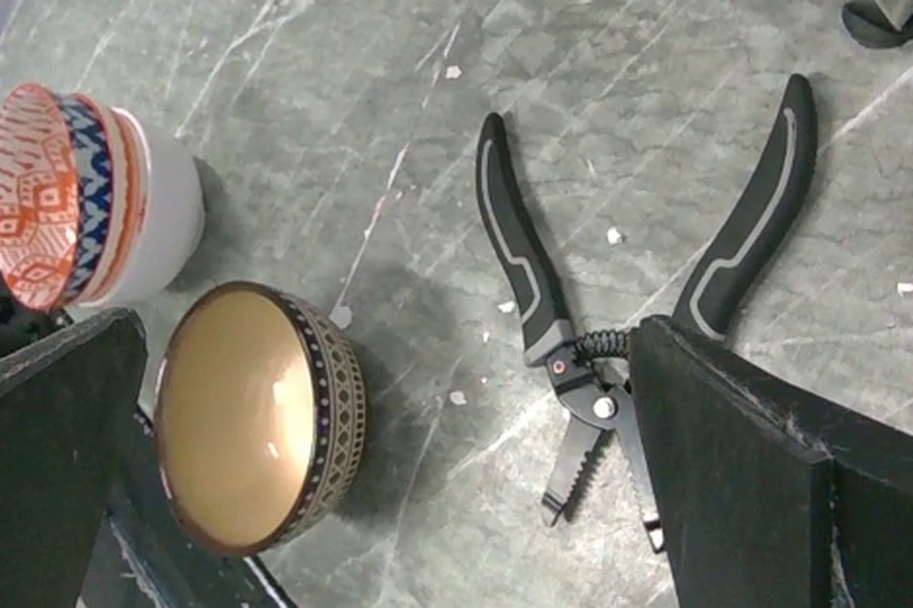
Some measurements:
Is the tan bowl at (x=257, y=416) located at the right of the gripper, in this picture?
No
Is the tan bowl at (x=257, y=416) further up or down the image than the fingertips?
Down
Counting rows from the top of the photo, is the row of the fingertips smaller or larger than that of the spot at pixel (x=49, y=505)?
Smaller
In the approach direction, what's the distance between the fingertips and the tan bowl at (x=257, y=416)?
10.7 cm
